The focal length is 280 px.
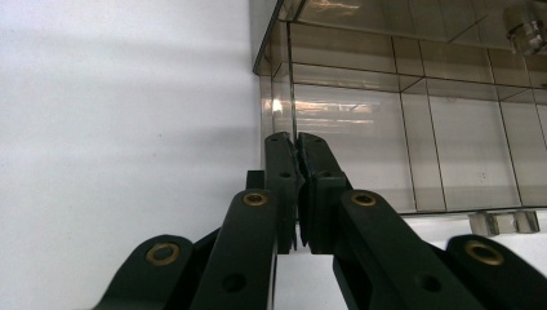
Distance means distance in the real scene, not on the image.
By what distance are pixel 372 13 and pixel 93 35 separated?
115 mm

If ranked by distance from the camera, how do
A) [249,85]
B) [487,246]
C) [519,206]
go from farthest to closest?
[519,206], [249,85], [487,246]

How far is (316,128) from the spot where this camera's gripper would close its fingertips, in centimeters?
3.3

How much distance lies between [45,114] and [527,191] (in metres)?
0.245

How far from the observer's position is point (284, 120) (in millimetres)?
126

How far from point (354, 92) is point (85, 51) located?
12.6cm

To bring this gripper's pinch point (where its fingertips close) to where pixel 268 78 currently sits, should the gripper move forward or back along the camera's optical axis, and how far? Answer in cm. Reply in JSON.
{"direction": "forward", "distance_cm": 2.2}

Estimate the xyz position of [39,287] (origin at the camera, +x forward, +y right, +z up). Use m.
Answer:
(0.096, -0.081, -0.046)

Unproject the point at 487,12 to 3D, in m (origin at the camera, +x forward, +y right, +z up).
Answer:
(0.104, 0.080, 0.053)

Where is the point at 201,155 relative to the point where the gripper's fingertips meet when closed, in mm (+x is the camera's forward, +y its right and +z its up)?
(7, -40, 7)

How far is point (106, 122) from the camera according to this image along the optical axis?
0.371 ft

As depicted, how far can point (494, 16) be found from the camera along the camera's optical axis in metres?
0.106

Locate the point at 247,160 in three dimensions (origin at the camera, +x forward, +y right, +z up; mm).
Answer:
(125, -12, -2)

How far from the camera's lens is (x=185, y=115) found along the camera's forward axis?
12.2 centimetres

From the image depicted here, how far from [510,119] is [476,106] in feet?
0.082

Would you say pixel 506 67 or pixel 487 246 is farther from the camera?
pixel 506 67

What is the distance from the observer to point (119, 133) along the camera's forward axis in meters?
0.113

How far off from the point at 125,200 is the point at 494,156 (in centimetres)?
19.3

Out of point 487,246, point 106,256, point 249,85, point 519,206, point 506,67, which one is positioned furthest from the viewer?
point 506,67

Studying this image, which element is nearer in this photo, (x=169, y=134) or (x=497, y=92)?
(x=169, y=134)

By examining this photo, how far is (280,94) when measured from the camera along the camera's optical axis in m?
0.127

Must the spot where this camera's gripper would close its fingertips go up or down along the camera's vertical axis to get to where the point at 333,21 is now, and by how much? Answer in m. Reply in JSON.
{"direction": "up", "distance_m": 0.057}

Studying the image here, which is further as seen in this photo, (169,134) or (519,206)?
(519,206)

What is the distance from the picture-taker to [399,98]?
0.506ft

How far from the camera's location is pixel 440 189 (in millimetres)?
146

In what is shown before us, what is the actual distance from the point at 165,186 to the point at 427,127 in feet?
0.453

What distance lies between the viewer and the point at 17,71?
109 mm
